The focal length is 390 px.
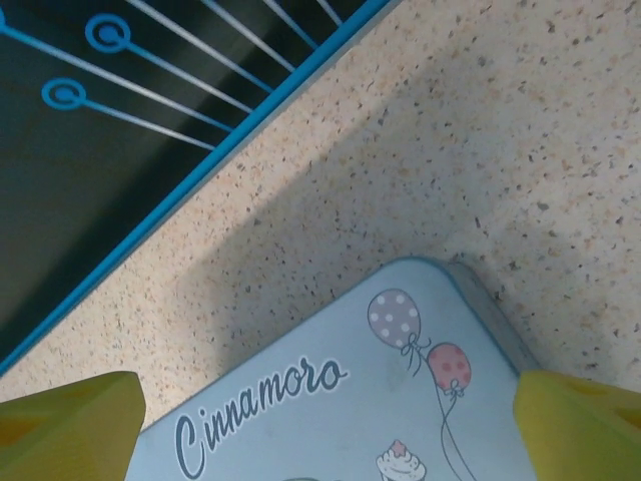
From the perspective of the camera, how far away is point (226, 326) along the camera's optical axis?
239mm

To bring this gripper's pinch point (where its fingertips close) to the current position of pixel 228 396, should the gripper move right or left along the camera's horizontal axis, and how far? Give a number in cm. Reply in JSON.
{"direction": "left", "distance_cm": 3.5}

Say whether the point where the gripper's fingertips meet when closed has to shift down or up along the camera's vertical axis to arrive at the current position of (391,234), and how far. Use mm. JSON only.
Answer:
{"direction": "up", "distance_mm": 39}

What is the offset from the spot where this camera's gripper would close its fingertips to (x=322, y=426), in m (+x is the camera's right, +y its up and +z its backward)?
(-0.001, -0.022, -0.029)

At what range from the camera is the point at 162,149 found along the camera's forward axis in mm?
240

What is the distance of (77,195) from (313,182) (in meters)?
0.15

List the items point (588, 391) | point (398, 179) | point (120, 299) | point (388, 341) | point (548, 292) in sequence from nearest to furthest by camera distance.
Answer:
point (588, 391) < point (388, 341) < point (548, 292) < point (398, 179) < point (120, 299)

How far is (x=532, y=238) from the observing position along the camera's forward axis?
165 millimetres

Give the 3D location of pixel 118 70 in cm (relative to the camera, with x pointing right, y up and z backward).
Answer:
(-9.4, 8.1, -18.0)

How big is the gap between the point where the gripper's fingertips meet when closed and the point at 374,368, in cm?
2.6

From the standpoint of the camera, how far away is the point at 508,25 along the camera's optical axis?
0.561 feet

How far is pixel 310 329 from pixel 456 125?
4.64 inches

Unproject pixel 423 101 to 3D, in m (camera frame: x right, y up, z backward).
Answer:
(0.049, 0.069, -0.187)

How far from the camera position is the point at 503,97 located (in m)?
0.17

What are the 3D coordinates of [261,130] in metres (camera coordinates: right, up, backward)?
(-0.035, 0.067, -0.231)

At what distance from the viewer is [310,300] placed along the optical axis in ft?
0.70

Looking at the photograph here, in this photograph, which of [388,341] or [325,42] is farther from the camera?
[325,42]

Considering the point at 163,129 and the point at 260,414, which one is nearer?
the point at 260,414

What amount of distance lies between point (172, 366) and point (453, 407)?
0.21 metres

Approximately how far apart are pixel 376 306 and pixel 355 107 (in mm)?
125

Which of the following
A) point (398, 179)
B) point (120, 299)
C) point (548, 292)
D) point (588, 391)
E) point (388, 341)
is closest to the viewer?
point (588, 391)

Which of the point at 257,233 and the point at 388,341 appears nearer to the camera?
the point at 388,341

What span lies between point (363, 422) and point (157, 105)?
0.610 feet

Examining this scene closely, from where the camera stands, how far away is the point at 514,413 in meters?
0.10

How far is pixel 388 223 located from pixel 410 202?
1.5 cm

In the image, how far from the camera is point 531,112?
0.545ft

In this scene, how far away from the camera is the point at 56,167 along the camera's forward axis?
8.33 inches
